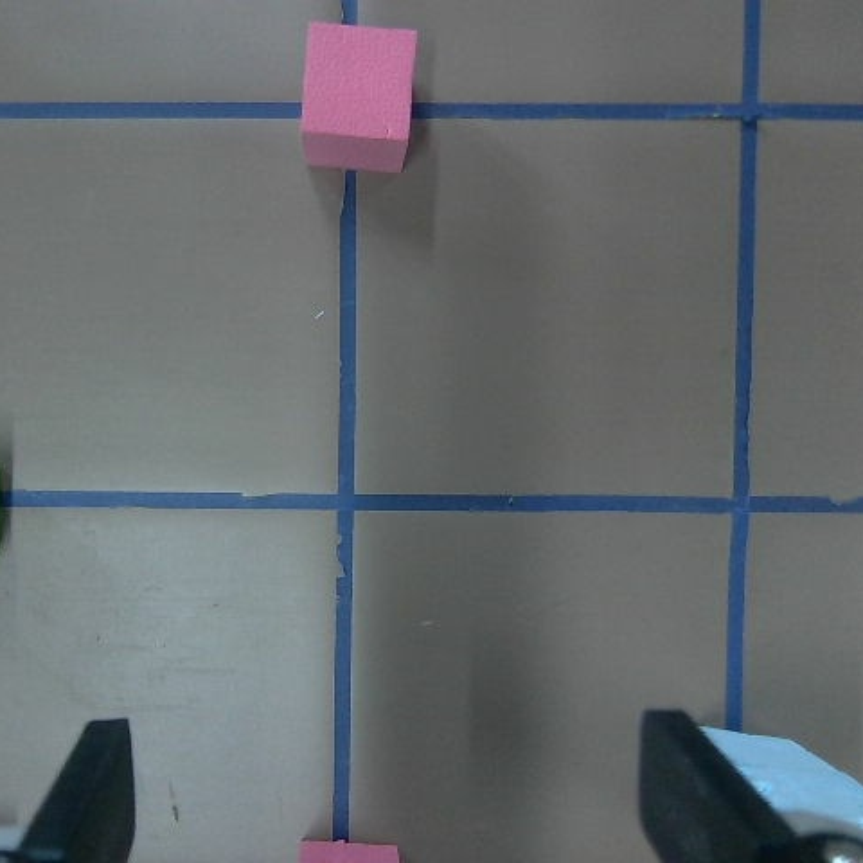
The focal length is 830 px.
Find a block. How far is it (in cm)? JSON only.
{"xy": [360, 67], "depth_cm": 44.9}
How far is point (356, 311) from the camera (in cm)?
50.8
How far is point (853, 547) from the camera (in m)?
0.505
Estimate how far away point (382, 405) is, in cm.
50.9
